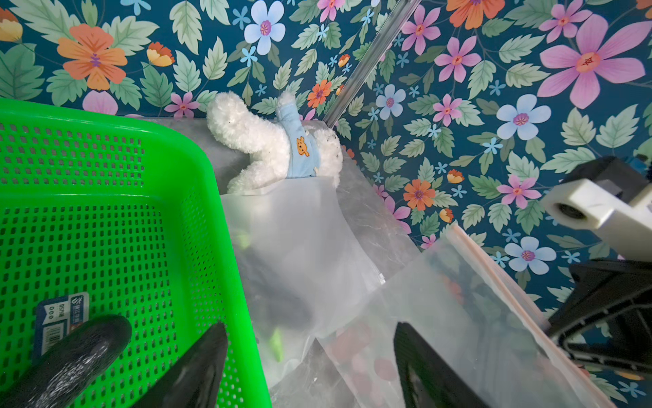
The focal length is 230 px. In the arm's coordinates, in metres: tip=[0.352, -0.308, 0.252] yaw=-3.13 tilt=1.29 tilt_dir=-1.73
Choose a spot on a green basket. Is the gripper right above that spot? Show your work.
Green basket: at (114, 224)
Where the gripper would land: (201, 400)
Error right in the image: about -0.157 m
Error up in the image: about 0.155 m
Image right, in the arm's axes = (cos(yaw), sin(yaw)) = (cos(-3.13), sin(-3.13)) = (-1.000, -0.012)
Image up, in the arm's axes = (-sin(yaw), cos(yaw)) = (0.012, -1.000)
Move = error right * image right + error up * image up = -0.157 * (-1.000, -0.012) + 0.155 * (0.012, -1.000) = (0.159, -0.153) m
Goal = tip + move = (0.352, -0.308) + (0.159, -0.153) = (0.511, -0.461) m
Distance to move = sqrt(0.159^2 + (-0.153)^2) = 0.221 m
Lined up (within 0.02 m)? 0.221 >= 0.02, so no
